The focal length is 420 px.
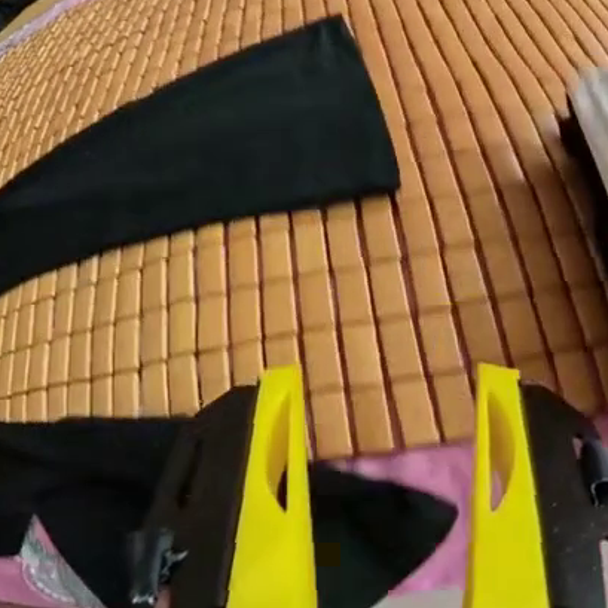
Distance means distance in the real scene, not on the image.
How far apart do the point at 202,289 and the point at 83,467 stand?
142 mm

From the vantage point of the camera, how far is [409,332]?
0.734 feet

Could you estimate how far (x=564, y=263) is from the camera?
21.1 cm

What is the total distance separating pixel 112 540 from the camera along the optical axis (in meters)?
0.23

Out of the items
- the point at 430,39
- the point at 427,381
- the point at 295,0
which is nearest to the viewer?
the point at 427,381

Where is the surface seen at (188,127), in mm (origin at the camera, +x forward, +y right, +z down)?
(341, -101, -149)

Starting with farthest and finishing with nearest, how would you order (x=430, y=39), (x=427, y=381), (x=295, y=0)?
(x=295, y=0) → (x=430, y=39) → (x=427, y=381)

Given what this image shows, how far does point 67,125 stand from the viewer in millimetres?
426

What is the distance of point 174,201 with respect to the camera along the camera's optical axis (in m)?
0.31

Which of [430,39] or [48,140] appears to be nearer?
[430,39]

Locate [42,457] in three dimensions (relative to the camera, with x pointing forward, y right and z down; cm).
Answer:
(26.1, -19.2, 9.9)

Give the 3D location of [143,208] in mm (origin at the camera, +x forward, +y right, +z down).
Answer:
(314, -124, -74)

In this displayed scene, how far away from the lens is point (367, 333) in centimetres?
23.0

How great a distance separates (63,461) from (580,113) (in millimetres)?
382

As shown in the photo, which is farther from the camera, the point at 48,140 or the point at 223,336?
the point at 48,140

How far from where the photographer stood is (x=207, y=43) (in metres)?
0.41

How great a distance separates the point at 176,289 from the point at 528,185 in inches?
9.47

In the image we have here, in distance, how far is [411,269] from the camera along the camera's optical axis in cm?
23.8

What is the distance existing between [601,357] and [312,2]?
17.22 inches

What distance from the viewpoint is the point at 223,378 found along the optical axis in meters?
0.24

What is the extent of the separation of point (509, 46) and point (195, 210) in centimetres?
29.2

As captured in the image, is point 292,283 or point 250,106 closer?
point 292,283

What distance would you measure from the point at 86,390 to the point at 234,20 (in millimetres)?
401
